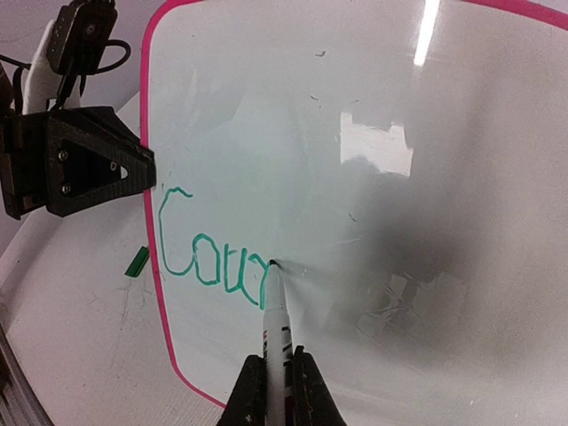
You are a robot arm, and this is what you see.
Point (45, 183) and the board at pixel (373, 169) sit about 0.195 meters from each other.
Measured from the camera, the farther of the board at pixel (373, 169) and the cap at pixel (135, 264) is the cap.
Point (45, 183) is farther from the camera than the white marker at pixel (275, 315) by 0.050 meters.
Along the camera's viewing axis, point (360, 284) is 0.125 meters out.
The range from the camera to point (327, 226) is 0.123 meters.
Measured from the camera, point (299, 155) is 0.119 meters away.
